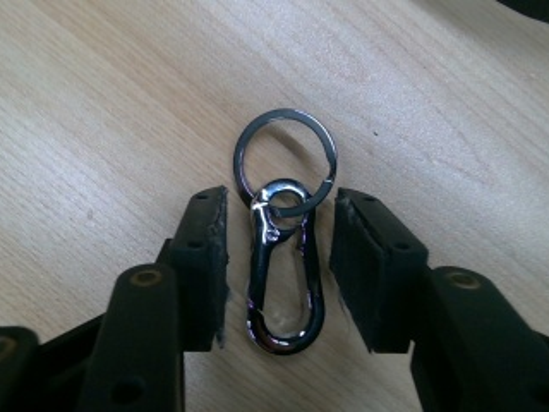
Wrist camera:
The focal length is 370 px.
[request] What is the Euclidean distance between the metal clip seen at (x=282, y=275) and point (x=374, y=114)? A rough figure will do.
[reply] Close to 6 cm.
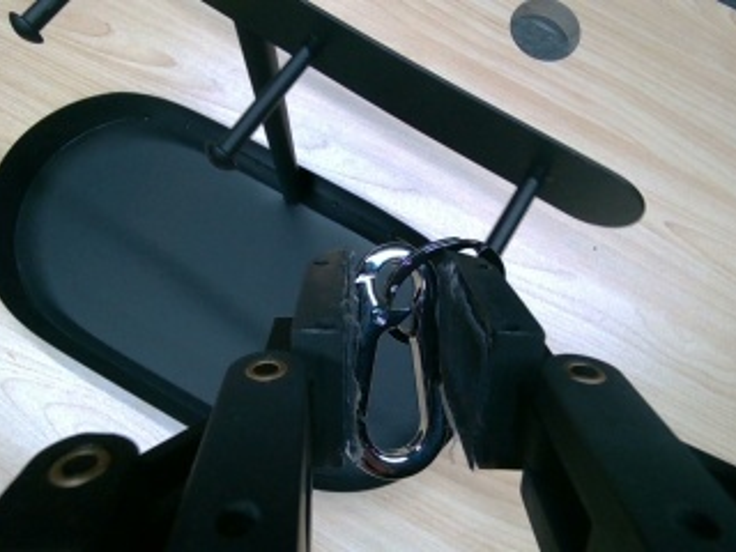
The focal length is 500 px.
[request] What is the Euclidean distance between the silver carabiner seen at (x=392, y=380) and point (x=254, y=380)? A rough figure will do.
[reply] Close to 23 cm.
